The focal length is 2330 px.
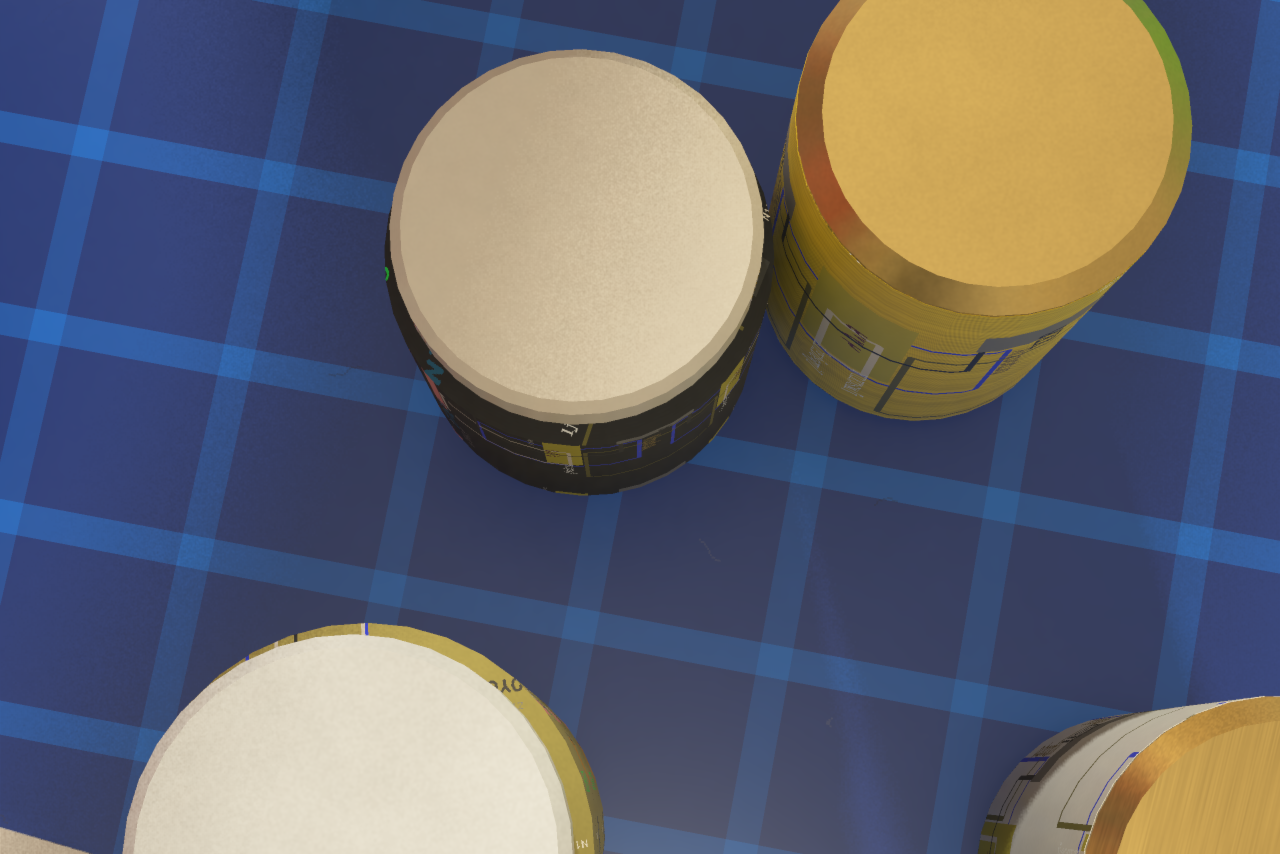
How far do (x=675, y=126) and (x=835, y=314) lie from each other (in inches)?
1.93

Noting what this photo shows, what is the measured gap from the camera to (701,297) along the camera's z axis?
0.401 metres

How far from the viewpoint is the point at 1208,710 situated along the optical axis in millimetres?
373

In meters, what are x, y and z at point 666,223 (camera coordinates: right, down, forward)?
(0.005, -0.035, 0.403)

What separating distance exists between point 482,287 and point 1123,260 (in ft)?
0.355

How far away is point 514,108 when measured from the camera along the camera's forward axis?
0.406 metres

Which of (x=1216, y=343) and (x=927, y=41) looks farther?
(x=1216, y=343)

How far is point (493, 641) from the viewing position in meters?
0.492

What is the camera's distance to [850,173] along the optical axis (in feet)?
1.254

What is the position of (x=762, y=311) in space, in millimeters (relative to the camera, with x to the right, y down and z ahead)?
(22, -21, 421)

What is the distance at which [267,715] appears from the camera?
34.0 cm

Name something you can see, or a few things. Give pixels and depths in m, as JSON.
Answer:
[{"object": "jar", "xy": [580, 269], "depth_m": 0.402}]

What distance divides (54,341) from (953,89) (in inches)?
8.52

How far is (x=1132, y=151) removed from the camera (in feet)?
1.256

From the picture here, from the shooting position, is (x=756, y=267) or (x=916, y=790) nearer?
(x=756, y=267)

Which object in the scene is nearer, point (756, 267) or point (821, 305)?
point (756, 267)

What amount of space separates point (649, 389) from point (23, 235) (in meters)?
0.176

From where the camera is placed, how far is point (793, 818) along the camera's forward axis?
0.487 metres
